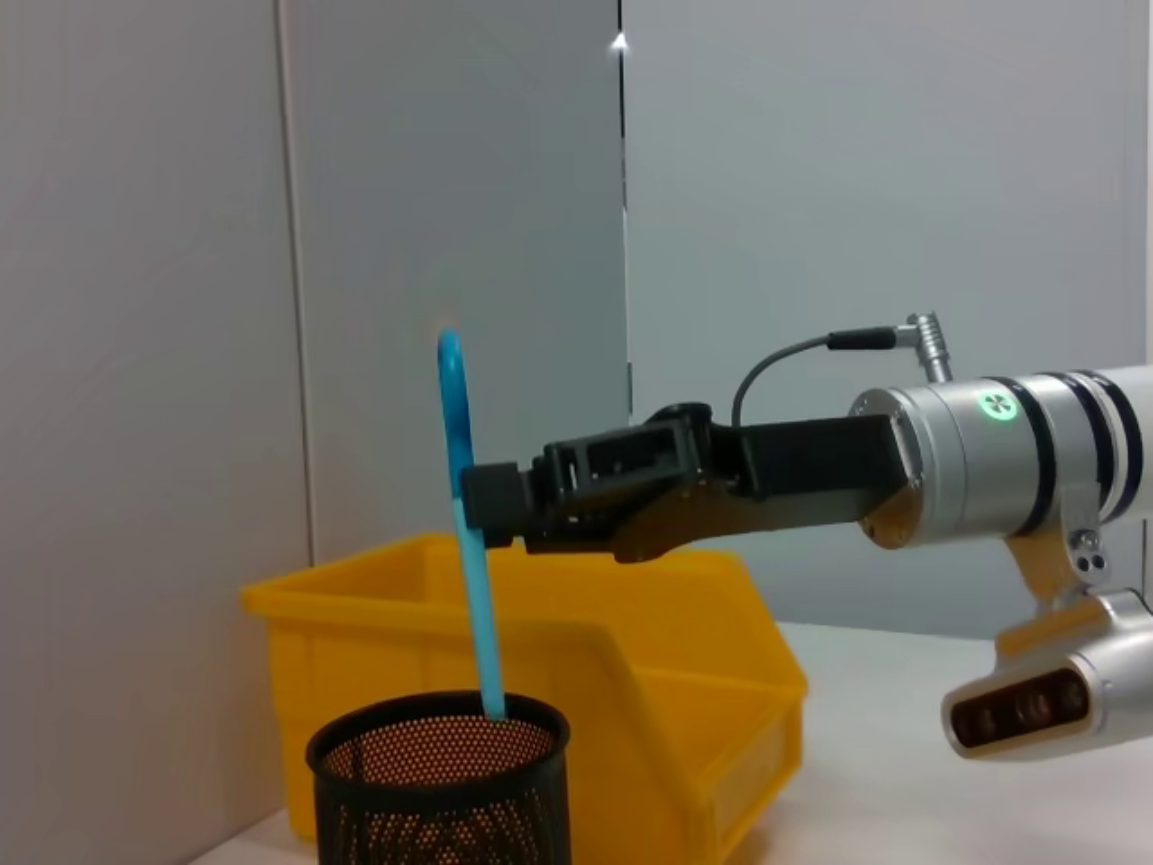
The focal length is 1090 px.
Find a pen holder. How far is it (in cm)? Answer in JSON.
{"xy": [393, 811], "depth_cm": 31.2}
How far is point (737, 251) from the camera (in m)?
0.891
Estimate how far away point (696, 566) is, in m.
0.532
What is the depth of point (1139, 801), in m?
0.522
